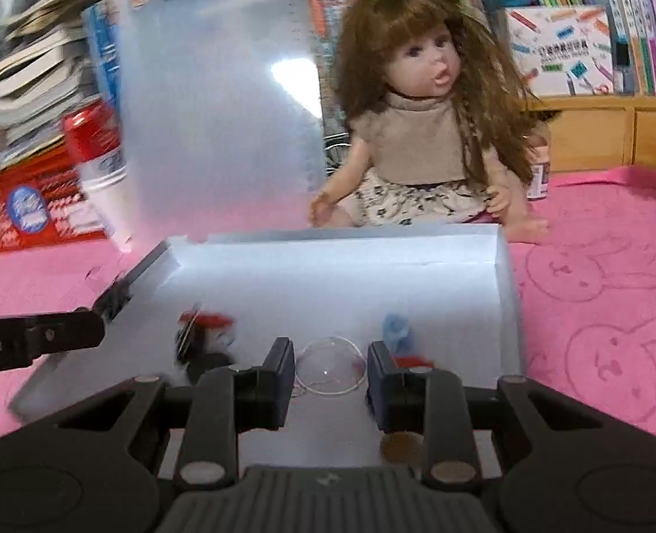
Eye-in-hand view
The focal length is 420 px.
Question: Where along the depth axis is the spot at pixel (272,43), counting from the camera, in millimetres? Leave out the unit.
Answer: 394

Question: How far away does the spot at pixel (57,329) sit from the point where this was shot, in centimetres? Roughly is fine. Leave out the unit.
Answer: 16

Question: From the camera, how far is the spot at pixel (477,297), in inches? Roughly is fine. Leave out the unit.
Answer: 11

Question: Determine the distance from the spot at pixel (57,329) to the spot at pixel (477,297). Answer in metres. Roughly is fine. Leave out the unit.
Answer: 0.25

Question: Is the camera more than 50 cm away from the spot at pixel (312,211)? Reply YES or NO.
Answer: NO

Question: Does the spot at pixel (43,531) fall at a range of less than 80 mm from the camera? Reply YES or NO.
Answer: YES

